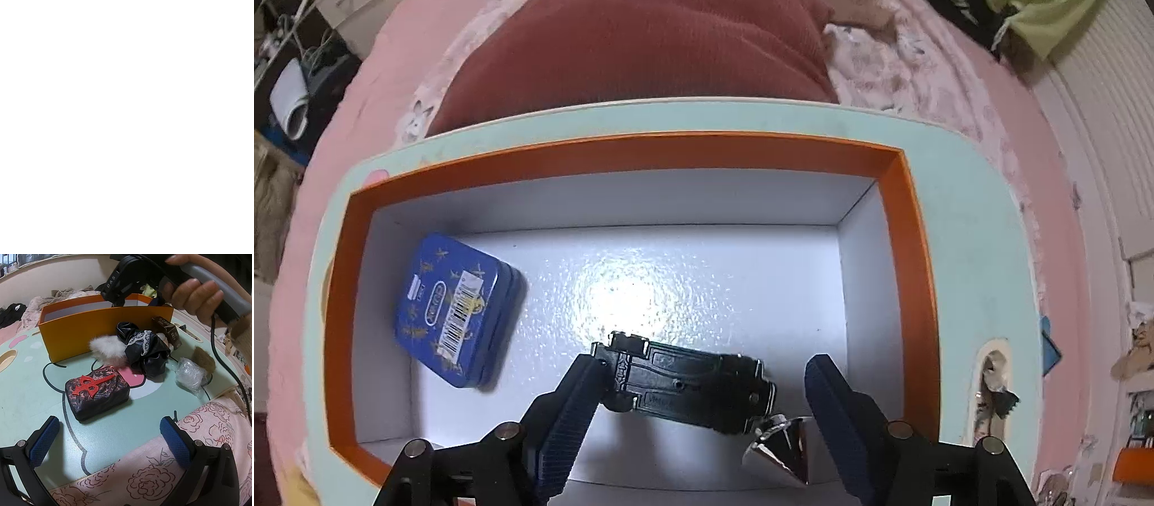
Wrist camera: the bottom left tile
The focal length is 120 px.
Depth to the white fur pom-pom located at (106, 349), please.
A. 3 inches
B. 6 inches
B
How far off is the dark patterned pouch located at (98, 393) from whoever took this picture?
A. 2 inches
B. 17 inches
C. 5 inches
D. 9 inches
C
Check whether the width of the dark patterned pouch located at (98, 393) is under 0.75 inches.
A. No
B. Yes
A
